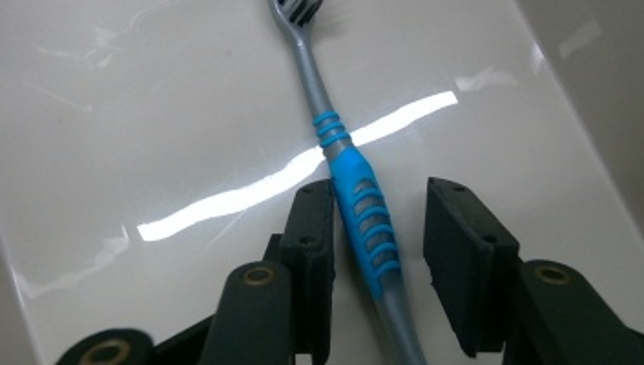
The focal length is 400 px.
The spot at pixel (x=643, y=170) has a depth from the camera of 0.099 meters.
The grey toothbrush at (x=358, y=192) and the spot at pixel (x=592, y=207) are 0.072 meters apart.
The range from the camera to the grey toothbrush at (x=358, y=192) is 0.093 meters.
The range from the camera to the spot at pixel (x=166, y=17) is 0.127 meters.
